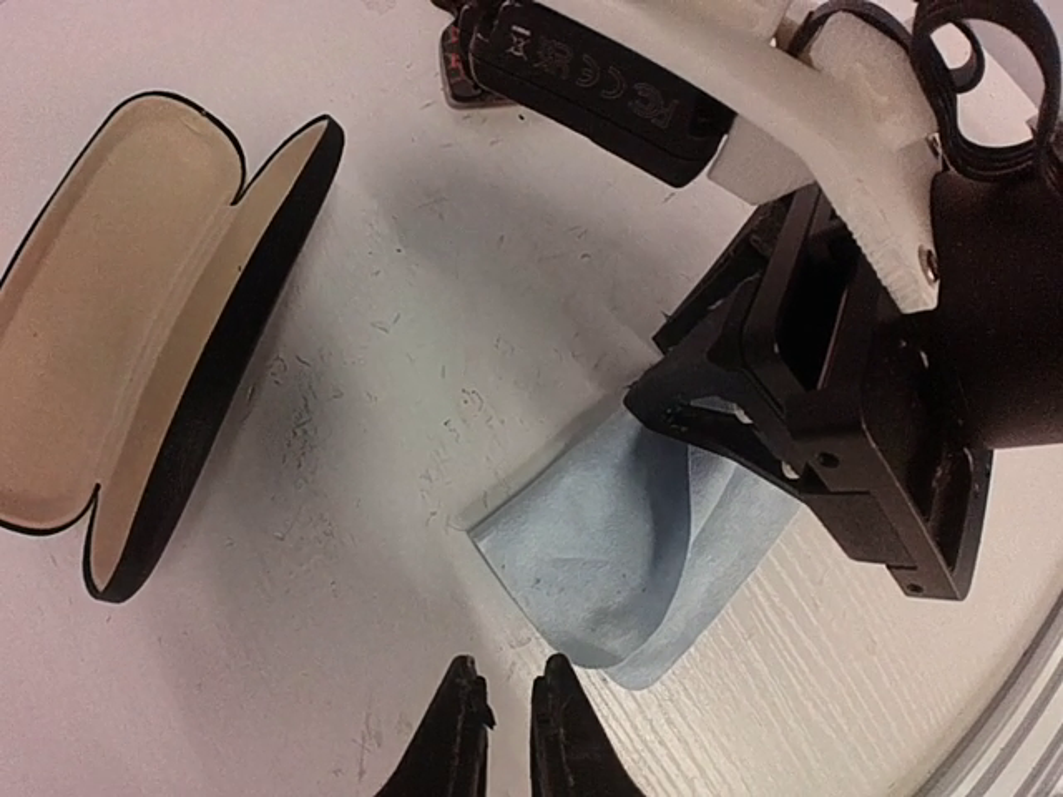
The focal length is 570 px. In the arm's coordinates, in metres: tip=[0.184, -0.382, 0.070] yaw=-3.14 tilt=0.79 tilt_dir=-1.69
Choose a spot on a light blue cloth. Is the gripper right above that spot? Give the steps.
Light blue cloth: at (622, 552)
Where the gripper would land: (486, 645)
Error right in the picture ≈ 0.041 m
Error up in the picture ≈ 0.027 m
Picture right, in the arm's axes = (cos(yaw), sin(yaw)) = (cos(-3.14), sin(-3.14)) = (-1.000, -0.002)
Picture up, in the arm's axes = (-sin(yaw), cos(yaw)) = (0.002, -1.000)
Move = error right × picture right + error up × picture up = 0.041 × (-1.000, -0.002) + 0.027 × (0.002, -1.000) = (-0.041, -0.027) m
Target = tip + move = (0.184, -0.382) + (-0.041, -0.027) = (0.143, -0.409) m
Distance to move = √((-0.041)² + (-0.027)²) = 0.049 m
Lined up (within 0.02 m)? 0.049 ≥ 0.02, so no
